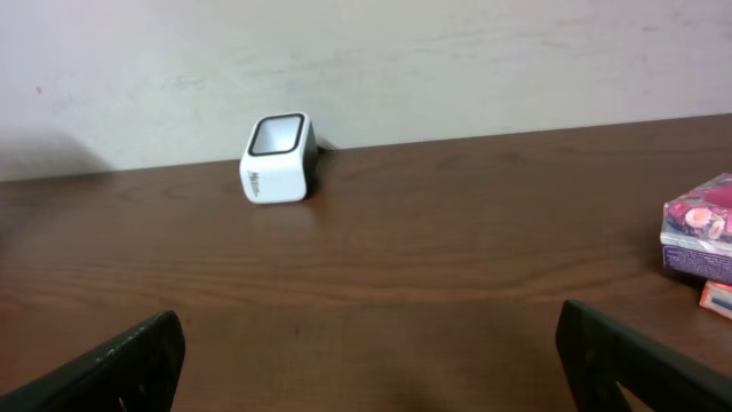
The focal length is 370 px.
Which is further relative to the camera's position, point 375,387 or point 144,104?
point 144,104

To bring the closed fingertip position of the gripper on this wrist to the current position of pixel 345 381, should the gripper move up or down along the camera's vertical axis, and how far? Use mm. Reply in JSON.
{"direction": "down", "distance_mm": 93}

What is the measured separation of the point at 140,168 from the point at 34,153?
207 millimetres

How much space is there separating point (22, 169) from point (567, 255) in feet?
3.084

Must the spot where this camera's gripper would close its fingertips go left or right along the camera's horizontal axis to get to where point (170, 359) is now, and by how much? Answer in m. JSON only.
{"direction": "left", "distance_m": 0.045}

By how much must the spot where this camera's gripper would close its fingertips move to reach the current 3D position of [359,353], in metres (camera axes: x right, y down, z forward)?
(-0.002, 0.079, 0.189)

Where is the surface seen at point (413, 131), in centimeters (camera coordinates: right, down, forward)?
(7.9, -11.4, 57.7)

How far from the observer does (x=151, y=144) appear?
25.60 inches

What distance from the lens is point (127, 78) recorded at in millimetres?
589

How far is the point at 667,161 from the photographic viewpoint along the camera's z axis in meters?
0.437

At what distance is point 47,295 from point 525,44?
0.652 meters

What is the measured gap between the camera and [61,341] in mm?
343

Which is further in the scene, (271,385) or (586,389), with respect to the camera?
(271,385)

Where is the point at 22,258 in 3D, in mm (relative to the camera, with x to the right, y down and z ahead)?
(-450, 71, 485)

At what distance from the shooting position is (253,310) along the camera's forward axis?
340mm

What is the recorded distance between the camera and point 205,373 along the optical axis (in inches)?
11.40

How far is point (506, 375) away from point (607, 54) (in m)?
0.455

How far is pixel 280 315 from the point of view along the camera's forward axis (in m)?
0.330

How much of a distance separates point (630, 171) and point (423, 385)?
36.6 centimetres

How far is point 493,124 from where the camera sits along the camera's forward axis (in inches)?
21.89

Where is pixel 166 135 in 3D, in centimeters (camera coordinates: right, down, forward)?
(-33.8, -11.9, 63.6)

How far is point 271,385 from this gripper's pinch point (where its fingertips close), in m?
0.214

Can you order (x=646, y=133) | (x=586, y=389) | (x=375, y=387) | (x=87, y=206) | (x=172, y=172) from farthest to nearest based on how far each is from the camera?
(x=172, y=172)
(x=87, y=206)
(x=646, y=133)
(x=375, y=387)
(x=586, y=389)

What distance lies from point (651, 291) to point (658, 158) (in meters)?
0.239

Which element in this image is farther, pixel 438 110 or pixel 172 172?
pixel 172 172

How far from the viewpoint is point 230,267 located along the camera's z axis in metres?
0.400

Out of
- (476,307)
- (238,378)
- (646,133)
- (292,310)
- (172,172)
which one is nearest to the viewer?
(238,378)
